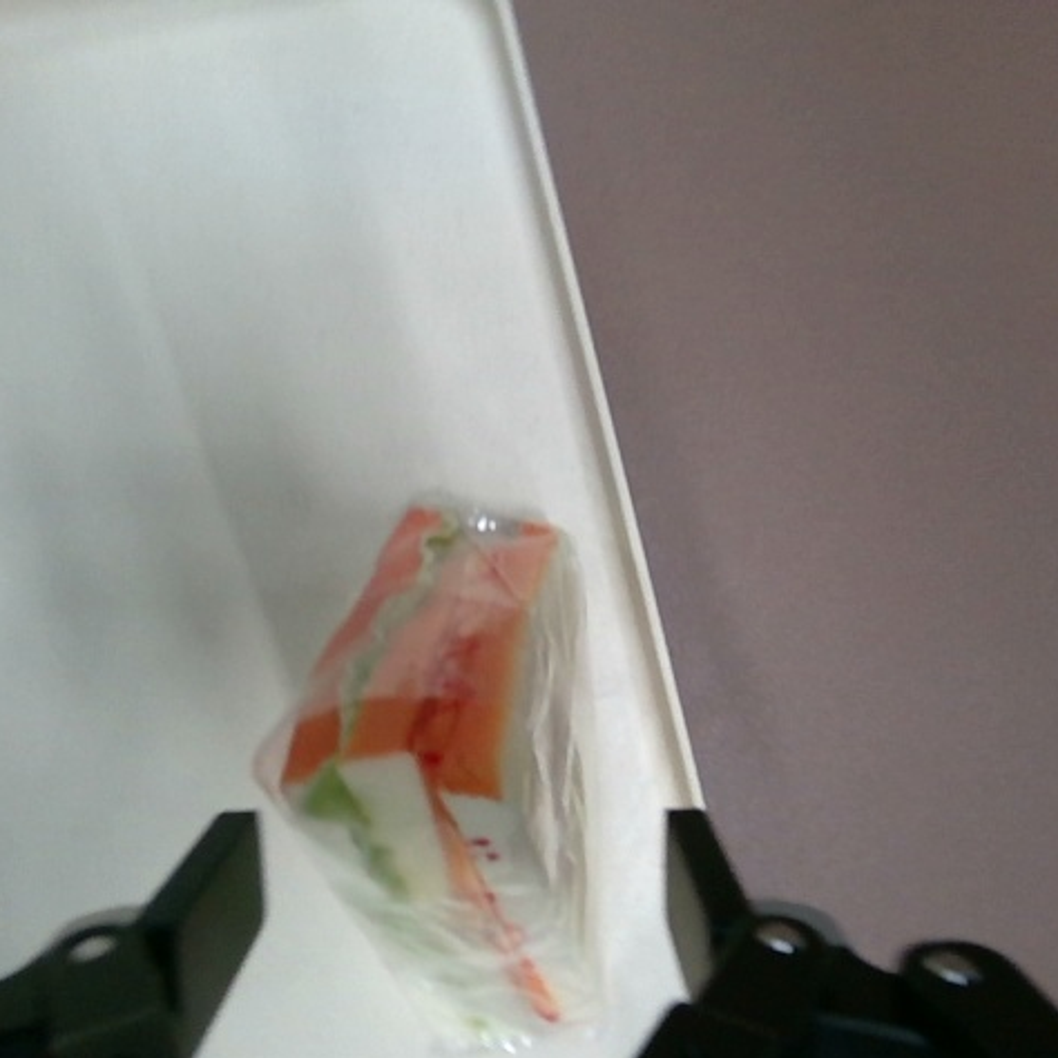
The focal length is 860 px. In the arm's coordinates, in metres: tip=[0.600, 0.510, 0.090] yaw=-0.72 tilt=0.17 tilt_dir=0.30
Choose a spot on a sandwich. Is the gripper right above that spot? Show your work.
Sandwich: pixel (447, 739)
Going straight down, the gripper lands at: (469, 832)
Gap right in the picture ≈ -0.004 m
Gap up in the picture ≈ 0.019 m
Picture right, in the arm's axes = (cos(yaw), sin(yaw)) = (cos(-0.72), sin(-0.72)) = (0.752, -0.659)
Picture up, in the arm's axes = (-sin(yaw), cos(yaw)) = (0.659, 0.752)
Move = gap right × picture right + gap up × picture up = -0.004 × (0.752, -0.659) + 0.019 × (0.659, 0.752) = (0.010, 0.017) m
Goal = tip + move = (0.600, 0.510) + (0.010, 0.017) = (0.610, 0.527) m
Distance to move = √(0.010² + 0.017²) = 0.01972 m
Lined up (within 0.02 m)? 0.01972 < 0.02, so yes
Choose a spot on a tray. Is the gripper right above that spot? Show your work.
Tray: pixel (68, 335)
Going straight down, the gripper lands at: (469, 832)
Gap right in the picture ≈ -0.112 m
Gap up in the picture ≈ 0.115 m
Picture right, in the arm's axes = (cos(yaw), sin(yaw)) = (cos(-0.72), sin(-0.72)) = (0.752, -0.659)
Picture up, in the arm's axes = (-sin(yaw), cos(yaw)) = (0.659, 0.752)
Move = gap right × picture right + gap up × picture up = -0.112 × (0.752, -0.659) + 0.115 × (0.659, 0.752) = (-0.008, 0.160) m
Goal = tip + move = (0.600, 0.510) + (-0.008, 0.160) = (0.592, 0.670) m
Distance to move = √((-0.008)² + 0.160²) = 0.160 m
Lined up (within 0.02 m)? 0.160 ≥ 0.02, so no
